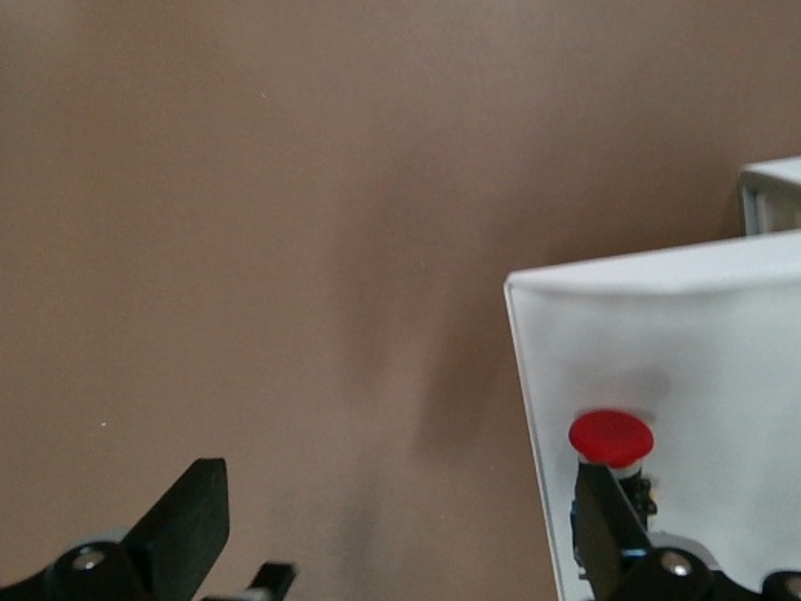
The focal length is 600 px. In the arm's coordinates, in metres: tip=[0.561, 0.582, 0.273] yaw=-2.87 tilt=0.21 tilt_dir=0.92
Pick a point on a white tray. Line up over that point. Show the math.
White tray: pixel (752, 382)
Going straight down, the gripper lands at: (495, 250)
Gap right in the image ≈ 0.125 m
Gap up in the image ≈ -0.015 m
Image right, in the arm's axes = (cos(yaw), sin(yaw)) = (cos(-2.87), sin(-2.87)) = (-0.963, -0.268)
Image up, in the arm's axes = (-sin(yaw), cos(yaw)) = (0.268, -0.963)
Move = gap right × image right + gap up × image up = 0.125 × (-0.963, -0.268) + (-0.015) × (0.268, -0.963) = (-0.124, -0.019) m
New position = tip + move = (0.561, 0.582) + (-0.124, -0.019) = (0.437, 0.563) m
Distance to move = √((-0.124)² + (-0.019)²) = 0.125 m
Lined up already (within 0.02 m)? 0.125 ≥ 0.02, so no
